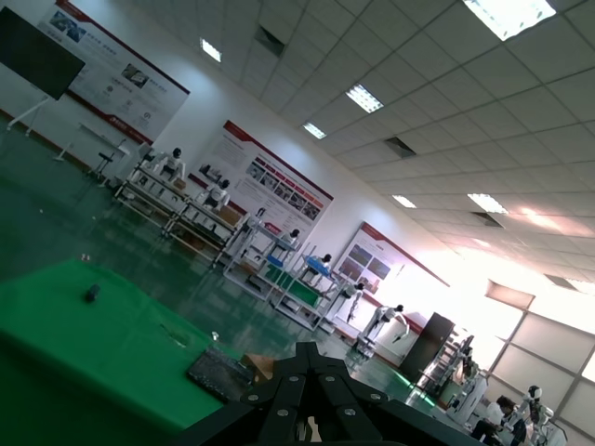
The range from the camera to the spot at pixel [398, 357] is 317.3 in.
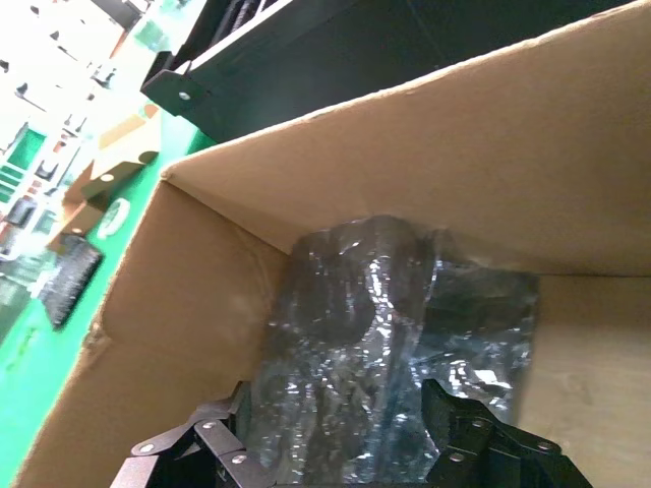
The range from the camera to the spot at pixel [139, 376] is 9.4 in.
